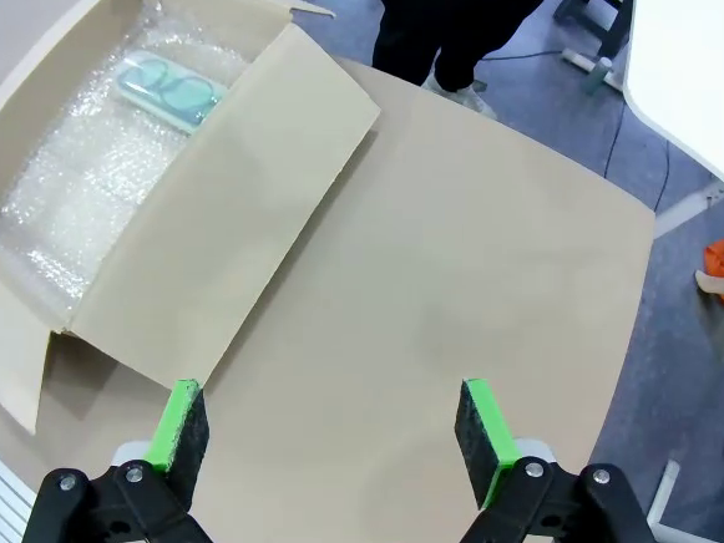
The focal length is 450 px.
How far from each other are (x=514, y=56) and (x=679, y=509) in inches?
73.14

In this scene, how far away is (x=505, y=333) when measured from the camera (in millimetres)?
414

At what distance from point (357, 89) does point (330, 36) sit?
1392 mm

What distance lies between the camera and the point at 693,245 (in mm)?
1416

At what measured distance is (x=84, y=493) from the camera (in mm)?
78

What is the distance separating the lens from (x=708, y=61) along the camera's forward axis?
0.571 metres

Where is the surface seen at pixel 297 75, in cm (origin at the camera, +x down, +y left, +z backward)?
(-18.2, 6.0, -38.8)

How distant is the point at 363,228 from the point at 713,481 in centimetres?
171.6

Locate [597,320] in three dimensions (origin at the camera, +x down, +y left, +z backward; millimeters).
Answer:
(50, -244, -422)

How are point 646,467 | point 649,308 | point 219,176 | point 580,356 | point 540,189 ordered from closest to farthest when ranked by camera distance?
point 219,176 < point 580,356 < point 540,189 < point 646,467 < point 649,308

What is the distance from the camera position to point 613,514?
0.075 m

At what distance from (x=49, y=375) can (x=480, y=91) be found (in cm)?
159.0

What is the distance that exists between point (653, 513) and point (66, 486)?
1.651 metres

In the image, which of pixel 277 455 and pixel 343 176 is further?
pixel 343 176

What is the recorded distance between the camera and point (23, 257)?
384mm

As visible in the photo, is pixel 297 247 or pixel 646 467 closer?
pixel 297 247

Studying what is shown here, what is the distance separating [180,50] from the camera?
18.54 inches

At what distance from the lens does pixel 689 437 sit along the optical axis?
1.220 m

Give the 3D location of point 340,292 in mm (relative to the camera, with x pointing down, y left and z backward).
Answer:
(19, 20, -417)

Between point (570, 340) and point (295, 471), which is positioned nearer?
point (295, 471)

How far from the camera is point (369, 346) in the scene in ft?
1.327

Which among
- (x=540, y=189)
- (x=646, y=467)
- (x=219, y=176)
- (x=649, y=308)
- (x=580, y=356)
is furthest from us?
(x=649, y=308)

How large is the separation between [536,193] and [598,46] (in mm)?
1790
